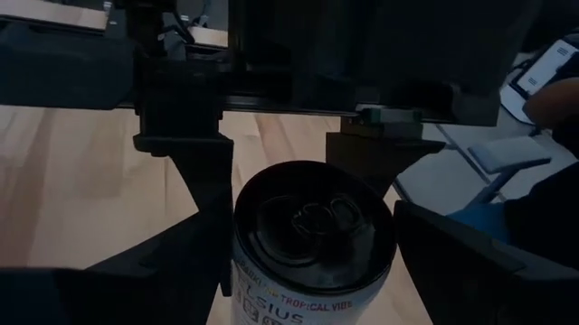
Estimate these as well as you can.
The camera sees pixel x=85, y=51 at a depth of 7.5cm.
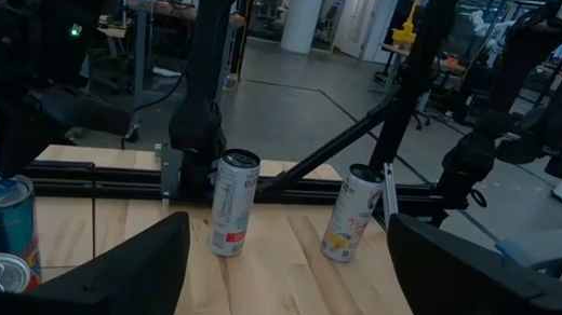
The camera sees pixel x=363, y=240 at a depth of 64.6cm.
